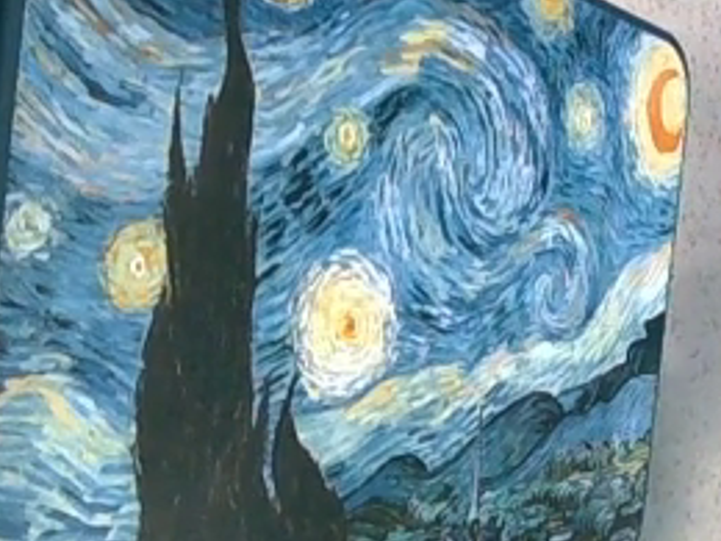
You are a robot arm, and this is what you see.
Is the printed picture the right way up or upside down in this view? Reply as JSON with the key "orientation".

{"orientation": "right way up"}

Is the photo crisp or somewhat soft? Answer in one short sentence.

The photo is somewhat soft, with fine details a little blurred.

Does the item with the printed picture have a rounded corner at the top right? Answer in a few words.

Yes, it's rounded.

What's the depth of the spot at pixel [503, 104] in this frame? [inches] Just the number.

7.7

